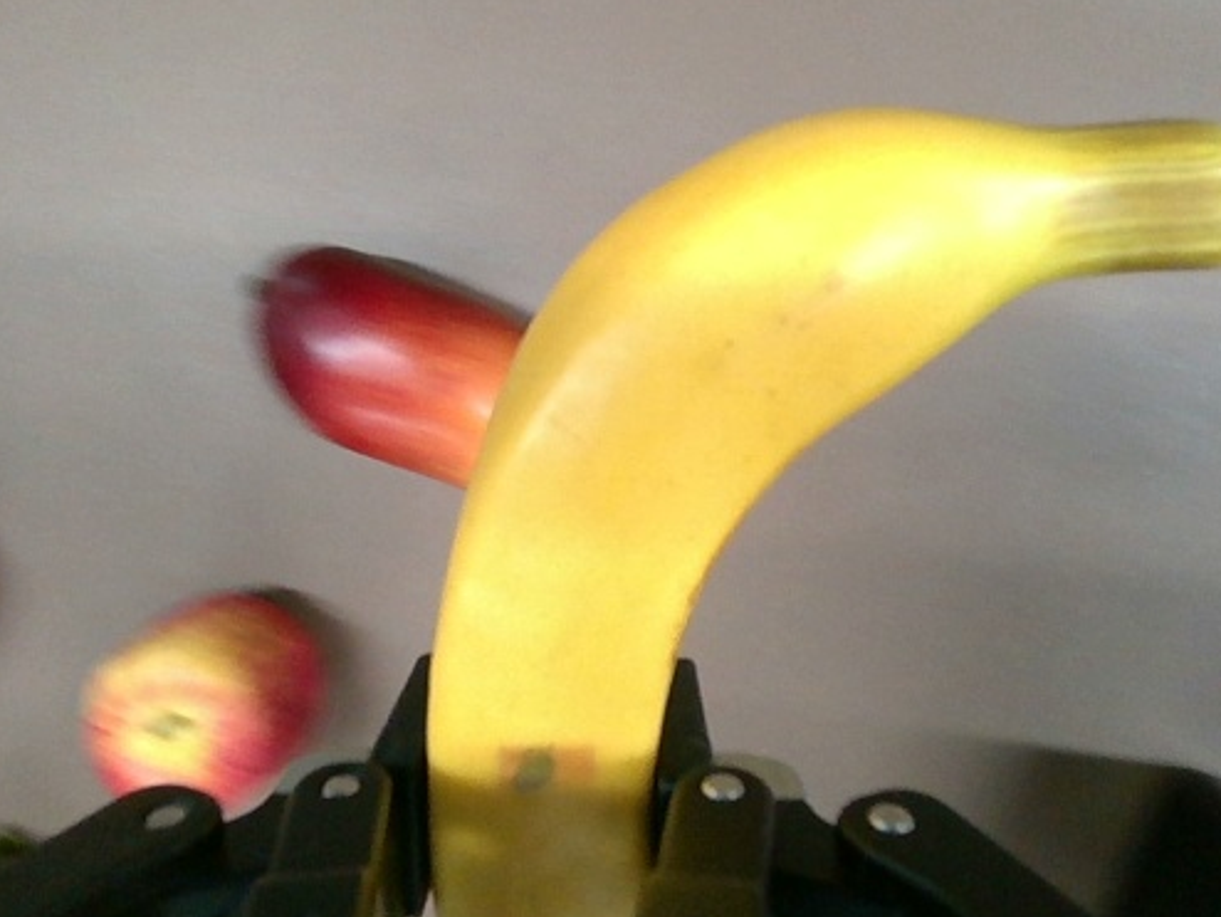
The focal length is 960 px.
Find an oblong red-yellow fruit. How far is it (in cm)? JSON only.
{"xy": [389, 374], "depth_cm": 30.9}
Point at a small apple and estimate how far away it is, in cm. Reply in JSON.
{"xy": [201, 695], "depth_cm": 31.2}
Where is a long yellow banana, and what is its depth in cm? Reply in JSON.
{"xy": [680, 421], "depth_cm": 11.7}
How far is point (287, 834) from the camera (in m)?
0.107
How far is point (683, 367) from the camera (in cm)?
11.6
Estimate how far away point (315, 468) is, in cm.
36.8
